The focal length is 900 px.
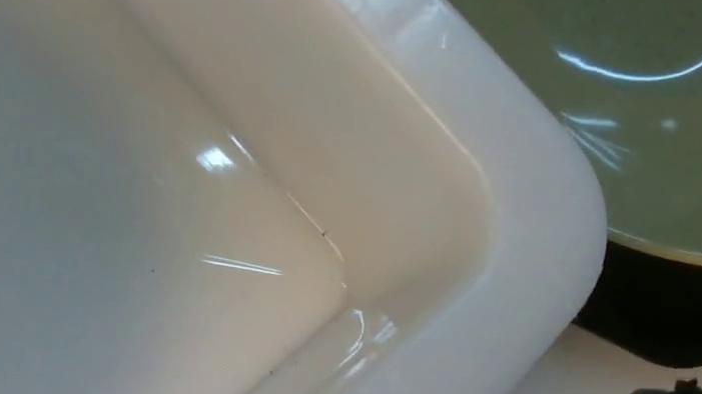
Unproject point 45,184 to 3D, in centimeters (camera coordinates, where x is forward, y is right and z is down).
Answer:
(31.6, -10.6, -0.4)

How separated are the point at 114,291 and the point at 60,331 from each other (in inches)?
0.86

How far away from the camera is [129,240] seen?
31.3 cm

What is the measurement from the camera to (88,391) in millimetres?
301

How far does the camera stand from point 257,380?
1.001ft

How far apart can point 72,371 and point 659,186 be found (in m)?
0.202

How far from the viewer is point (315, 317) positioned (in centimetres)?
31.0

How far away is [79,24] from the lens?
32.9 centimetres

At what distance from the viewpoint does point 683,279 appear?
0.309m

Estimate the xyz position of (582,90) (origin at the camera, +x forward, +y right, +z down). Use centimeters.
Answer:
(32.2, 8.2, -3.8)

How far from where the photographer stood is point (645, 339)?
30.4cm

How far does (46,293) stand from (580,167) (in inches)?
7.90

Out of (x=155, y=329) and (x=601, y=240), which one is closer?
(x=601, y=240)

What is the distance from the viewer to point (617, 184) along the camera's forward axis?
289 millimetres

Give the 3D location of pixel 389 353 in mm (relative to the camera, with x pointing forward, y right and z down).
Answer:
(159, 7, 28)

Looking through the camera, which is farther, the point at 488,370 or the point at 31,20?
the point at 31,20

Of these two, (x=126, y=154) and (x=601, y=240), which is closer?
(x=601, y=240)

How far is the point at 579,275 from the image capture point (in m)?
0.170

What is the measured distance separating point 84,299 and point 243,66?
105 millimetres

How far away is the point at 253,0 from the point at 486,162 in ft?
0.241

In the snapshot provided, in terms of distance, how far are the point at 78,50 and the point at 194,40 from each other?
62 mm
